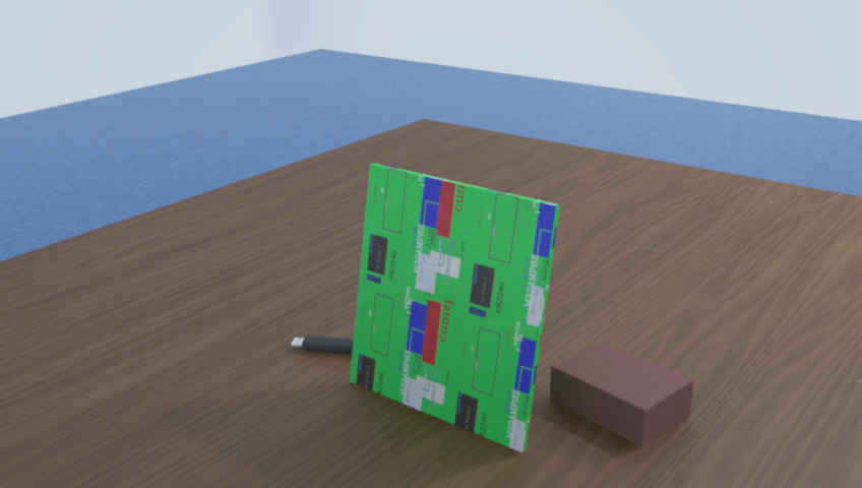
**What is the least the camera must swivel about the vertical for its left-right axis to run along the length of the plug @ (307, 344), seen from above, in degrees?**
11

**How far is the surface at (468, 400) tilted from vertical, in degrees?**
12

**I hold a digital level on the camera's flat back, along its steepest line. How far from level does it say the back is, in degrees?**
68

